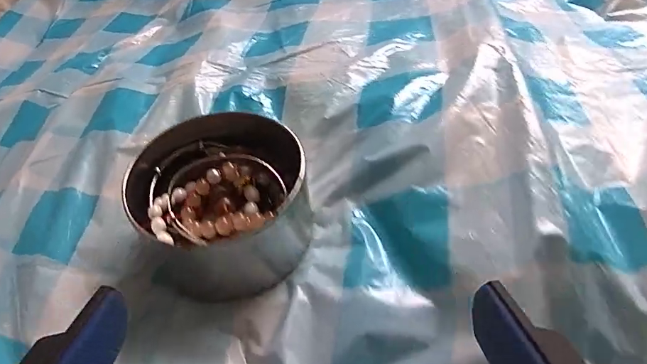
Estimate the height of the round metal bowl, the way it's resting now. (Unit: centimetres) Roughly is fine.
3 centimetres.
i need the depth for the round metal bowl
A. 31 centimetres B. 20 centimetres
B
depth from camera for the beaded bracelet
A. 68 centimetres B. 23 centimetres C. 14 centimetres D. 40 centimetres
B
